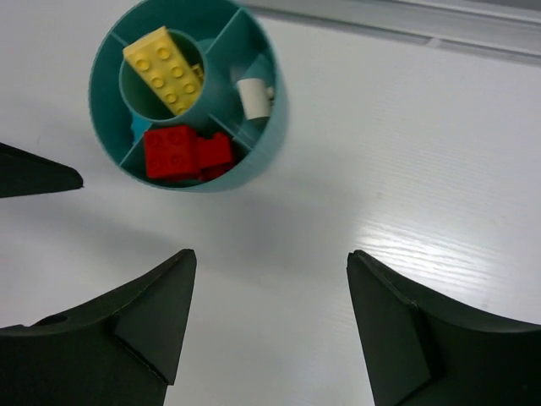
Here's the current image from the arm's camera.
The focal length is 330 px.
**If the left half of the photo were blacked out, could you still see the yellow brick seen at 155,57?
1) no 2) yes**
1

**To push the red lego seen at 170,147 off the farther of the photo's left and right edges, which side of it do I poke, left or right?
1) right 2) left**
2

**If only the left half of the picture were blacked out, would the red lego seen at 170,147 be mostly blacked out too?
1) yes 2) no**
1

